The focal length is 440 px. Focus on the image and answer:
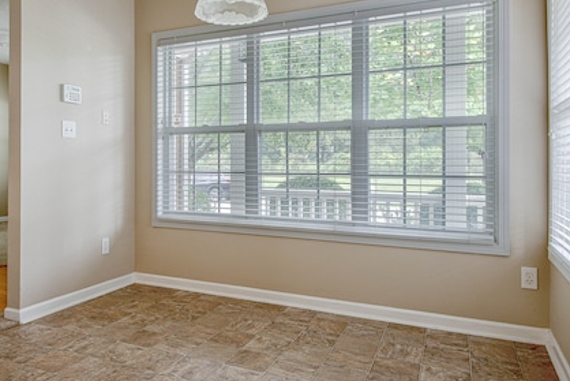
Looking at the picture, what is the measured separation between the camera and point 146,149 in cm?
368

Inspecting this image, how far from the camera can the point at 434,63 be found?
9.27 feet

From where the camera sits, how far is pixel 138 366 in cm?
225

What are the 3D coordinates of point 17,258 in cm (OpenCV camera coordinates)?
(-172, 44, 270)

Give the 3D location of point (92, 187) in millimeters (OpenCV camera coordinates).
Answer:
(-1484, -21, 3265)

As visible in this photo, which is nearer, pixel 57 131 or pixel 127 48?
pixel 57 131

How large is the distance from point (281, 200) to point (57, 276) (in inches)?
66.0

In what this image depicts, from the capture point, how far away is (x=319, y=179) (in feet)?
10.4

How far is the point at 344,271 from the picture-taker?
123 inches

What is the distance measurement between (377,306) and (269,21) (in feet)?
6.97

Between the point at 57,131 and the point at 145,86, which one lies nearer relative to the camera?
the point at 57,131

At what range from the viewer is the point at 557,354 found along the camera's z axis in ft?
8.10

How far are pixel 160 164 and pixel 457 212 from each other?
2.27 meters

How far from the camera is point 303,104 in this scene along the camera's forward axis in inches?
124

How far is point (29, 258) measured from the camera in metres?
2.76

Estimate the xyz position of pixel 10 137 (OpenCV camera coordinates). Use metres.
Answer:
(-1.78, -0.34, 2.68)

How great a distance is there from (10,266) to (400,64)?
284 centimetres

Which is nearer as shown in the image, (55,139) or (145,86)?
(55,139)

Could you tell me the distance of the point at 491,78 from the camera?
2736 mm

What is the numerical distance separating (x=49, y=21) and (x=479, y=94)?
281 centimetres

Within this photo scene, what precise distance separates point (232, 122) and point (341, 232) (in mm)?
1167
